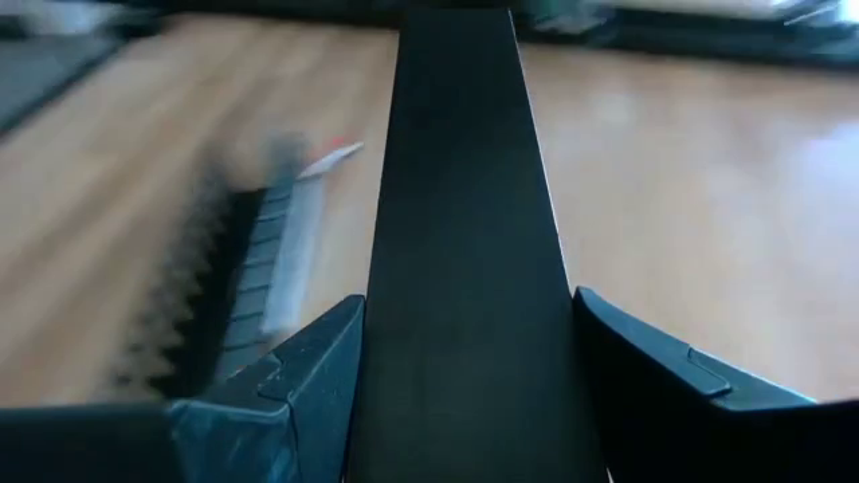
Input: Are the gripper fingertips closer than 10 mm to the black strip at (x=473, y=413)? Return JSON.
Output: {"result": false}
